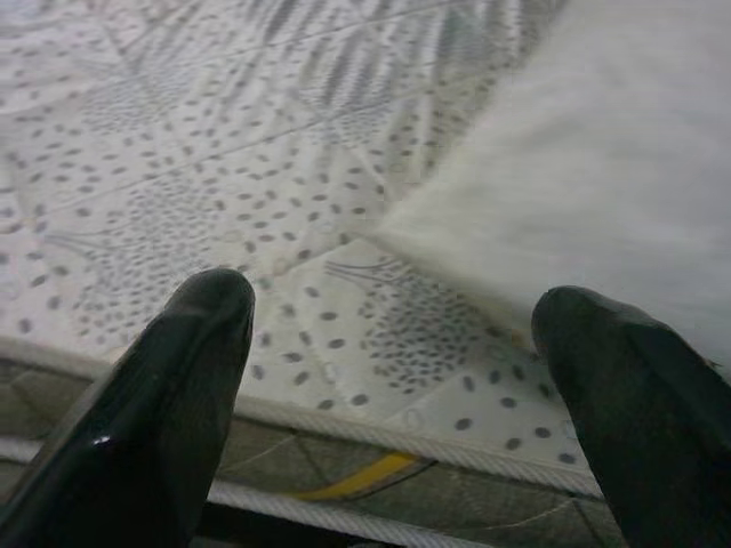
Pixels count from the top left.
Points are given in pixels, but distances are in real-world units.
<question>If I drew a straight line from pixel (299, 477) to pixel (219, 109), how long would it be?</question>
<answer>In the real scene, pixel (299, 477) and pixel (219, 109) are separated by 26.6 cm, point to point.</answer>
<question>How far is pixel (299, 477) from me, looking through this camera?</question>
<answer>Seen from the camera, pixel (299, 477) lies at a depth of 25.1 cm.</answer>
<question>Range to pixel (139, 140)?</question>
<answer>From the viewpoint of this photo, pixel (139, 140) is 32.6 cm away.</answer>
<question>Out of pixel (385, 430) and pixel (163, 385), which is closer in?</question>
<answer>Between pixel (163, 385) and pixel (385, 430), the nearer to the camera turns out to be pixel (163, 385).</answer>
